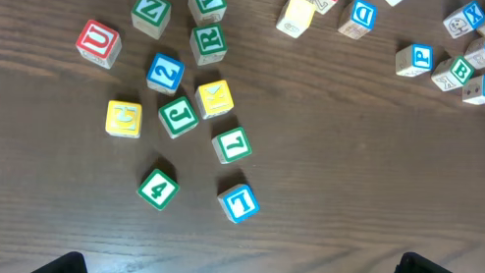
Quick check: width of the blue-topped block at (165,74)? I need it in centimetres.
3.0cm.
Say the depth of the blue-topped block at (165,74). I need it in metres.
0.314m.
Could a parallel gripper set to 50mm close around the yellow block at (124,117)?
Yep.
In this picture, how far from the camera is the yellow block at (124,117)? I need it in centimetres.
30.2cm.
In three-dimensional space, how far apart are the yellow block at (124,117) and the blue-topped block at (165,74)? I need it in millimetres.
58mm.
